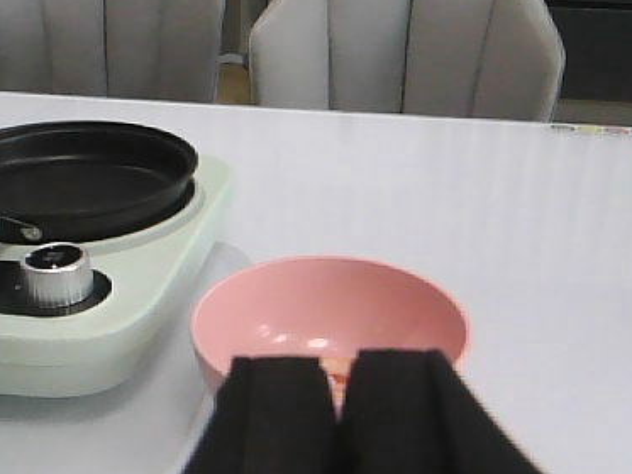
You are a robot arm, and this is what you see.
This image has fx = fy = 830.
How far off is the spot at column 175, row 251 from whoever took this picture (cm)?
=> 45.5 cm
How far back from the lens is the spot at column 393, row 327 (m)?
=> 0.436 m
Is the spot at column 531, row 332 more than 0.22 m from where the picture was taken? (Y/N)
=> Y
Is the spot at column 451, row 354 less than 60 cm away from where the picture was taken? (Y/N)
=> Y
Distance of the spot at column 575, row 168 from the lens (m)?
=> 0.772 m
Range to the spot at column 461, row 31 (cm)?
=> 128.5 cm
